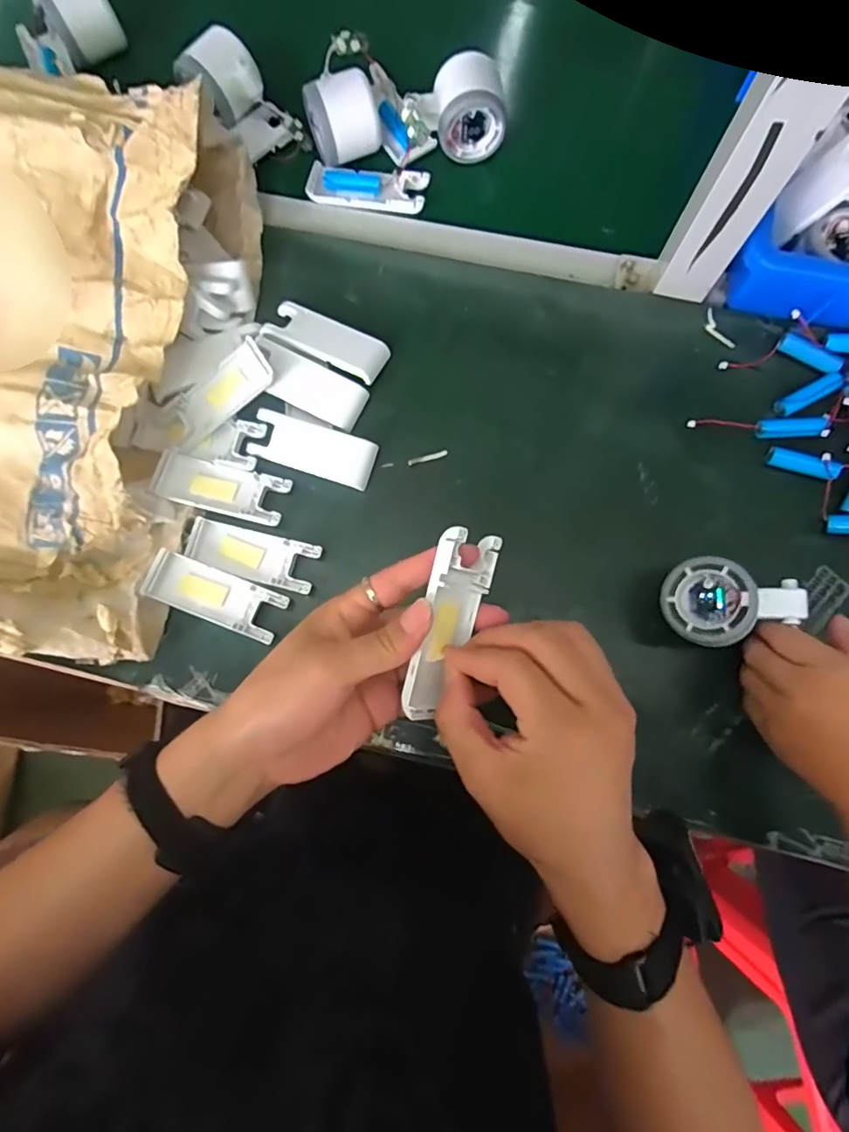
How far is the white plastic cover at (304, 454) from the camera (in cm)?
43.7
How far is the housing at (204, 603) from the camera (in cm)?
41.2
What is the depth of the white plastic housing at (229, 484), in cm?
43.2
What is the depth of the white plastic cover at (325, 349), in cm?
44.4
